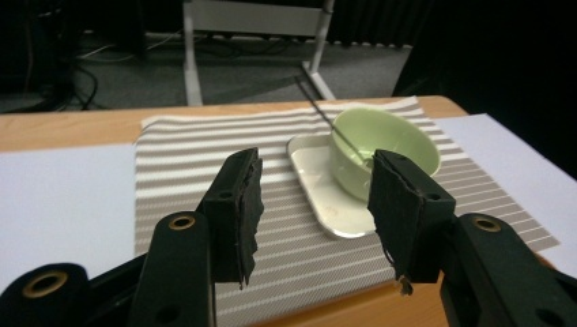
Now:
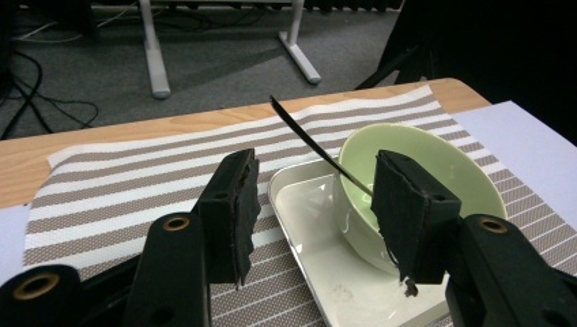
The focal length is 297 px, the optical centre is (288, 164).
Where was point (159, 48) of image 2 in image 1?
[196, 69]
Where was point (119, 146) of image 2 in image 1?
[186, 118]
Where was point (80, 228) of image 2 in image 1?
[166, 158]
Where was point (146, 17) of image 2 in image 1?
[188, 43]
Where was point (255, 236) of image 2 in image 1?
[273, 178]
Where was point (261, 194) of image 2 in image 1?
[280, 153]
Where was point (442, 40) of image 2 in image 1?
[450, 73]
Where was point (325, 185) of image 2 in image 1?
[326, 150]
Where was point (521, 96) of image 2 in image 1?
[520, 123]
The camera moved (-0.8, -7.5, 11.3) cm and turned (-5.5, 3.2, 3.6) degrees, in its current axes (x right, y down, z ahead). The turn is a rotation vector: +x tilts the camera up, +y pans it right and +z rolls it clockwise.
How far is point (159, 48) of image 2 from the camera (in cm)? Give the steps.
Same point in image 1: (196, 69)
Lens distortion: small
With the camera's turn undone = (196, 69) rotated by (5.5, -3.2, -3.6) degrees = (167, 41)
Shift in x = 167 - 159 = 8 px, too small to triangulate
Depth ≈ 143.1 cm
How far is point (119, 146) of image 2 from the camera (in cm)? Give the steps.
Same point in image 1: (186, 118)
Lens distortion: small
With the camera's turn undone = (186, 118) rotated by (5.5, -3.2, -3.6) degrees = (161, 94)
Shift in y = 94 - 146 = -52 px
Pixels from centre = 94 - 164 = -70 px
Depth = (focal length * move down - pixels from centre * move ahead) / shift = (297 * (-7.5) - (-70) * 11.3) / (-52) = (-2227.5 - (-791)) / (-52) = -1436.5 / (-52) = 27.6 cm
